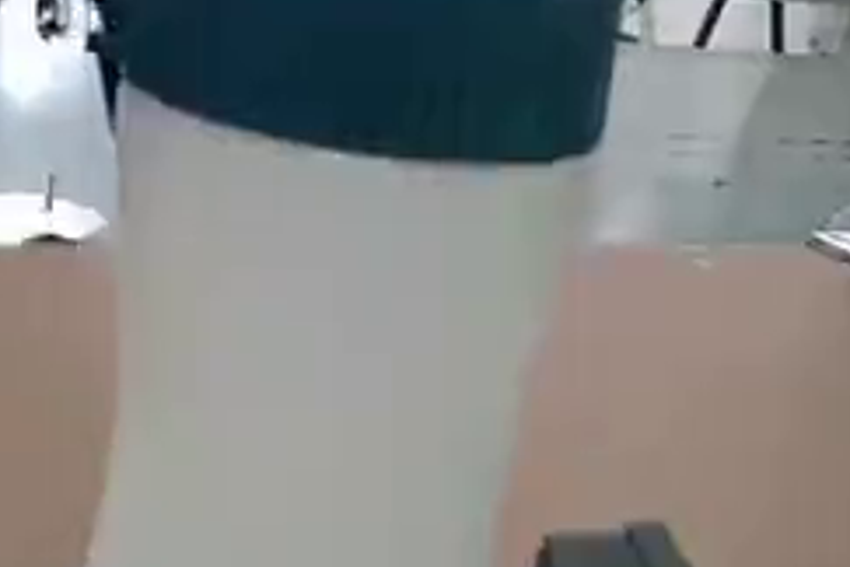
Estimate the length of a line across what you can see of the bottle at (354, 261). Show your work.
Physical size ≈ 4.4 cm
Opposite edges: (122, 227), (554, 292)
Size in the image = sqrt((554 - 122)^2 + (292 - 227)^2) = 437 px
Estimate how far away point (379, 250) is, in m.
0.122
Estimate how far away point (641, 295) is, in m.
0.537
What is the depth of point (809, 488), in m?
0.386
